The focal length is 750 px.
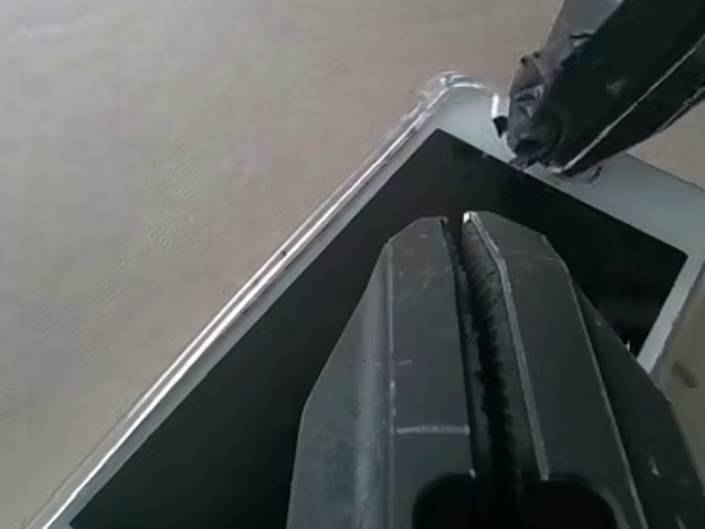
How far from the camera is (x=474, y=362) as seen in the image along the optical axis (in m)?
0.07

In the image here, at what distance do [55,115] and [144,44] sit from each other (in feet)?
0.09

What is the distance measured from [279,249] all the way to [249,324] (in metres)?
0.02

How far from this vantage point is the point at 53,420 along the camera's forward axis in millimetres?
127

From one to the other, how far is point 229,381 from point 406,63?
91 mm

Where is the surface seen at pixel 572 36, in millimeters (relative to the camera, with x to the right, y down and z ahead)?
(34, -36, 112)

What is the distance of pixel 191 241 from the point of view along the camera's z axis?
14.5 cm

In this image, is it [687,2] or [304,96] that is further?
[304,96]

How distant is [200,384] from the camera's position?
4.63 inches

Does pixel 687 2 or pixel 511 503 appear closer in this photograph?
pixel 511 503

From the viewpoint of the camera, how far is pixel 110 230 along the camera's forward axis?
147 millimetres

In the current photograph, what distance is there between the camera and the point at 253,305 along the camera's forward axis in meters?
0.13

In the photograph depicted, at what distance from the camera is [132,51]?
0.17m

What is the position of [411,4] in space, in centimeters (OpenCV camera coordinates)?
(1.5, -6.6, 18.3)

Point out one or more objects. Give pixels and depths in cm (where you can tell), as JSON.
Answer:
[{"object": "white smartphone", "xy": [645, 224], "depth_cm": 13.2}, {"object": "clear plastic phone case", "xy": [423, 95]}]

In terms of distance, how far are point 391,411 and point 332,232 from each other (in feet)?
0.26

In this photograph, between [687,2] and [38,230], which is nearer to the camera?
[687,2]

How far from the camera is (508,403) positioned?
0.202ft
